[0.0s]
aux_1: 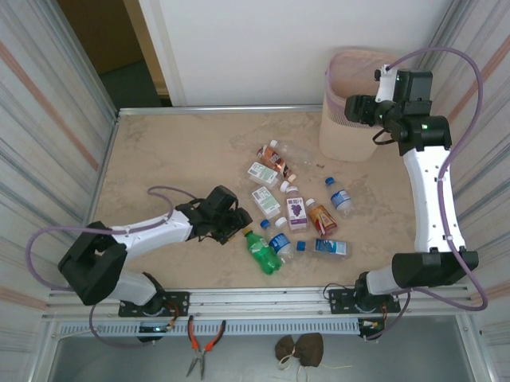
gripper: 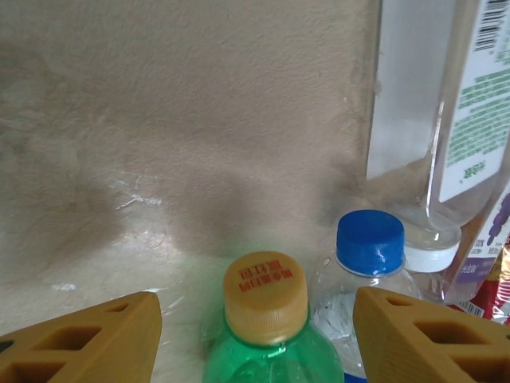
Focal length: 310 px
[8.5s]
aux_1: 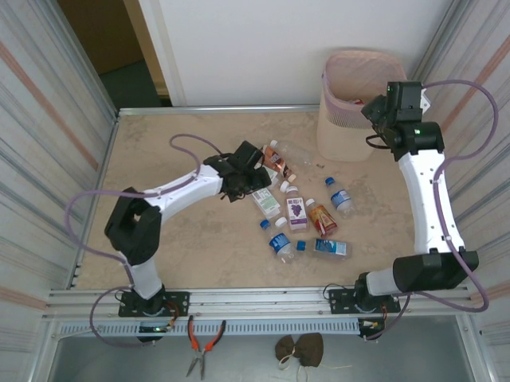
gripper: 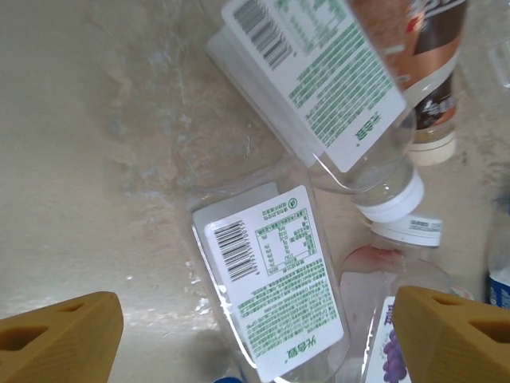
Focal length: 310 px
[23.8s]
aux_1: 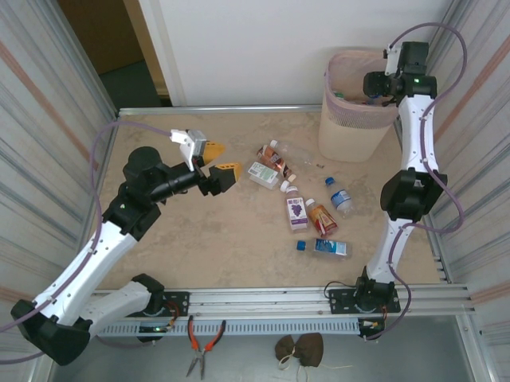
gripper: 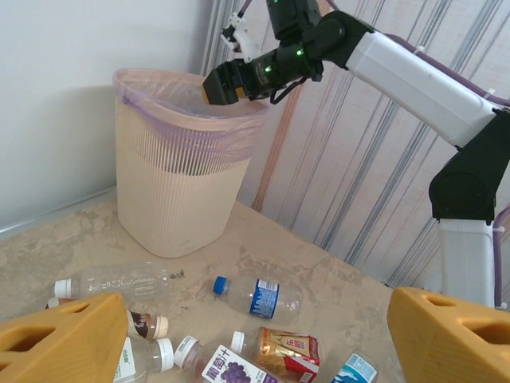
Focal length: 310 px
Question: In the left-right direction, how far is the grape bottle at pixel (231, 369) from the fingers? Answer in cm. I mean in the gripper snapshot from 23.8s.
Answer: 3.0 cm left.

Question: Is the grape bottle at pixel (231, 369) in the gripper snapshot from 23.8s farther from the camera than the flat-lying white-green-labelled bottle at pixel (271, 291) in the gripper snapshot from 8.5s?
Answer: Yes.

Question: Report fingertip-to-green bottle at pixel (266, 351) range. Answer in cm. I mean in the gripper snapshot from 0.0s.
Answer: 2.7 cm.

